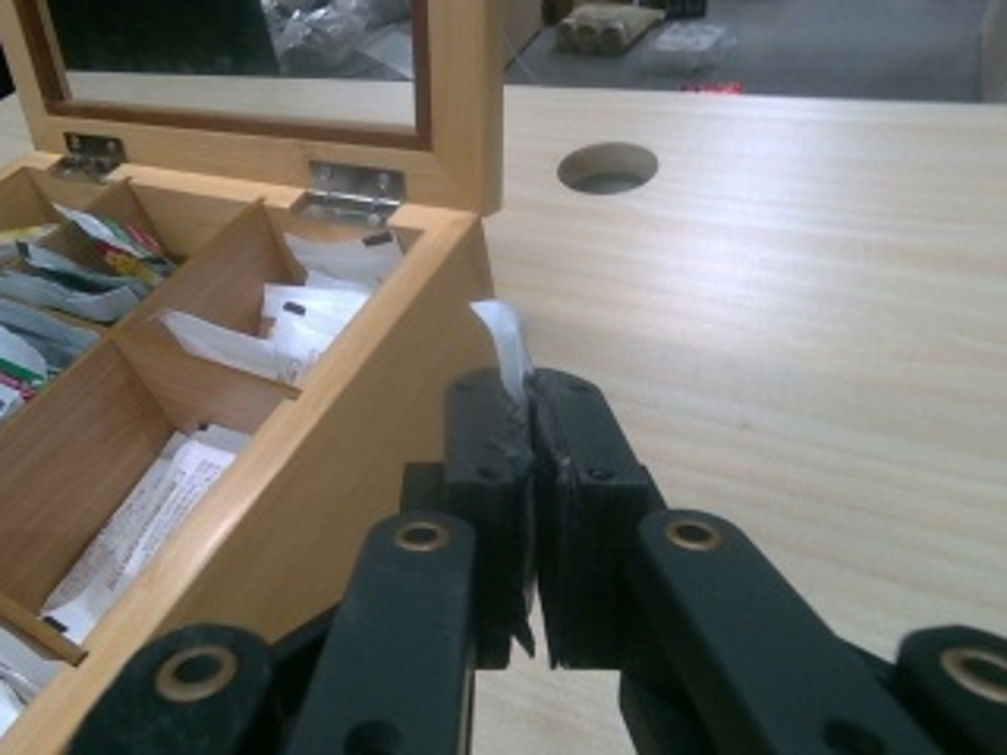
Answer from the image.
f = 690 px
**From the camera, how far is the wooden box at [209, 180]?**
9.8 inches from the camera.

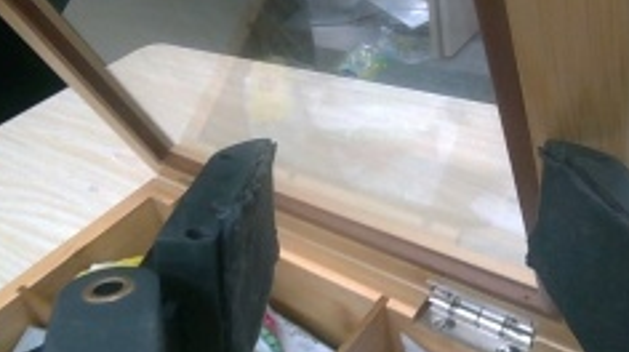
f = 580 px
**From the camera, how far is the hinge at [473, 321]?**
7.7 inches from the camera.

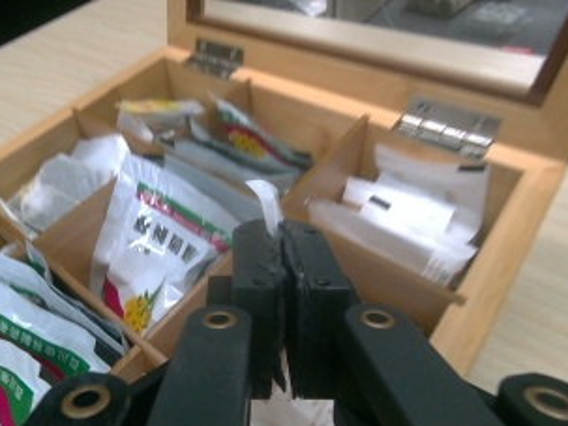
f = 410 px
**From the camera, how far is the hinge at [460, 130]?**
6.8 inches from the camera.

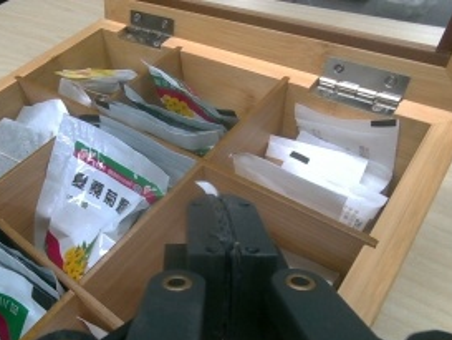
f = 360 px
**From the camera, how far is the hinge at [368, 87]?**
6.5 inches from the camera.

